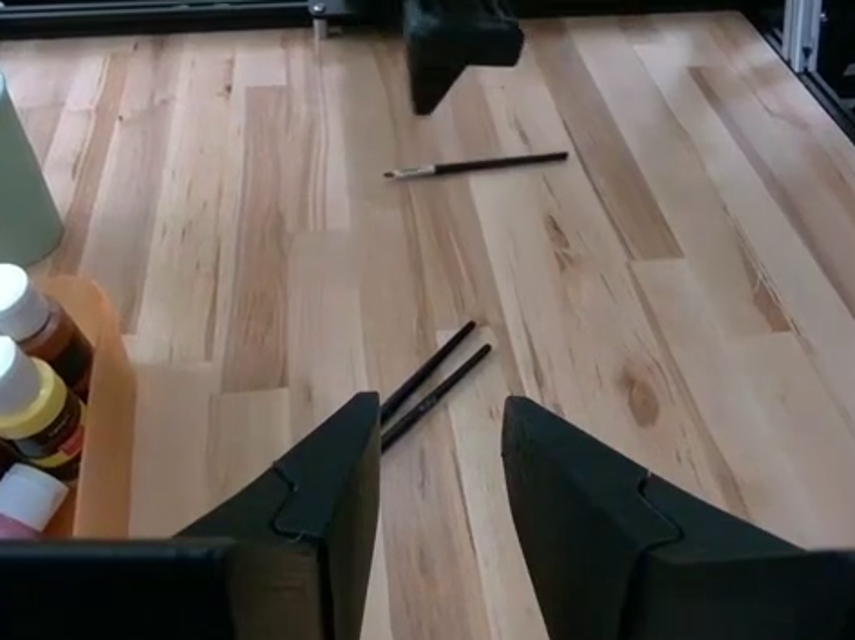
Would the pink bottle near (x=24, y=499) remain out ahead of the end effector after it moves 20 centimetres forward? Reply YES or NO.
NO.
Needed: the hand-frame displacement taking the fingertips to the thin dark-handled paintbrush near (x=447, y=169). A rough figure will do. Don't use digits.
Right three centimetres / up two centimetres / forward thirty-six centimetres.
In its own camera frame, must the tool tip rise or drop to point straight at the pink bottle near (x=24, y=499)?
Down.
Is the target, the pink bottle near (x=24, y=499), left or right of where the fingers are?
Left.
